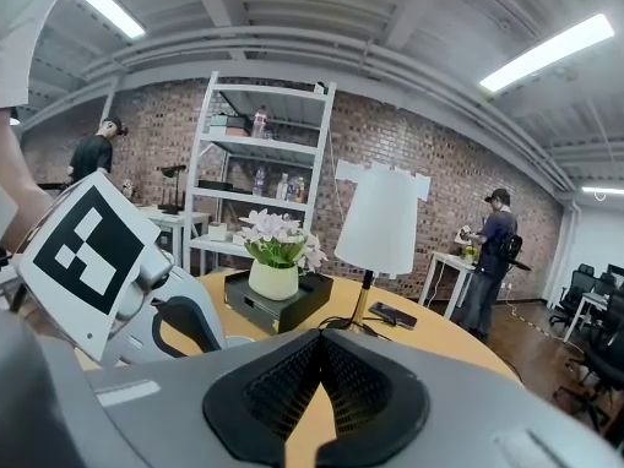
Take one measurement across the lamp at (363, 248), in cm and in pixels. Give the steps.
True size ≈ 13.4 cm
Edges: (336, 246), (412, 254)
Size in the image = √((412 − 336)² + (254 − 246)²) = 76 px
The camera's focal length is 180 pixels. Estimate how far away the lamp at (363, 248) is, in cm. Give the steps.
Distance = focal length × true size ÷ size in the image = 180 × 13.4 ÷ 76 = 31.7 cm
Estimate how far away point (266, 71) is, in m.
1.584
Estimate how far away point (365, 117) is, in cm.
177.9
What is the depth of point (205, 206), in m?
1.789
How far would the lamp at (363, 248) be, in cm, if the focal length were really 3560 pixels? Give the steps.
Distance = focal length × true size ÷ size in the image = 3560 × 13.4 ÷ 76 = 627.7 cm
